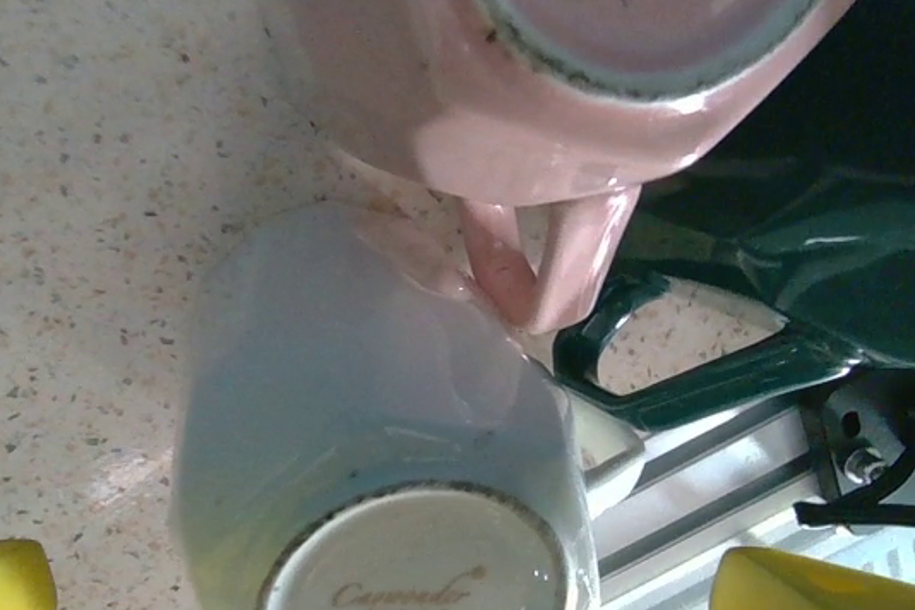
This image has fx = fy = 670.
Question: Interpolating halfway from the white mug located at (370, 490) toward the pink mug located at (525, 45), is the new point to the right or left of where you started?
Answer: right

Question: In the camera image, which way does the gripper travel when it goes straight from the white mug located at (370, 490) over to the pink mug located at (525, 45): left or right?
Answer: right

